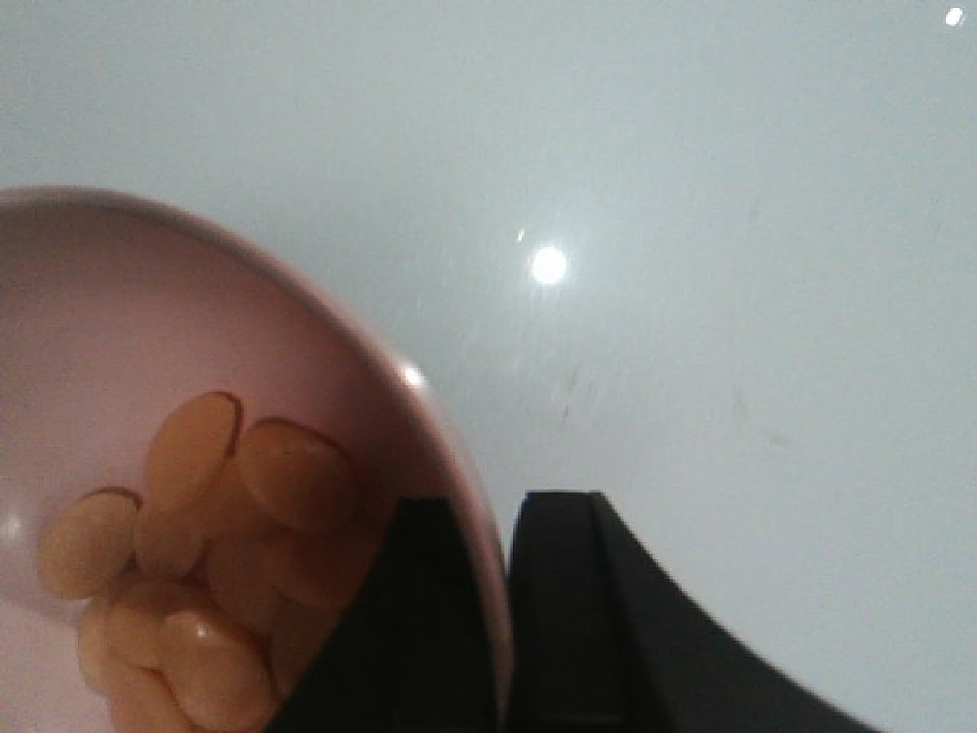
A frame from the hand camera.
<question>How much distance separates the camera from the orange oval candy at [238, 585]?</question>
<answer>15.4cm.</answer>
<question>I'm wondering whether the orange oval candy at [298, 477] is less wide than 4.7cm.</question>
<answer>Yes.</answer>
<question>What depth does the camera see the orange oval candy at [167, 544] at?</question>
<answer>15.7cm.</answer>
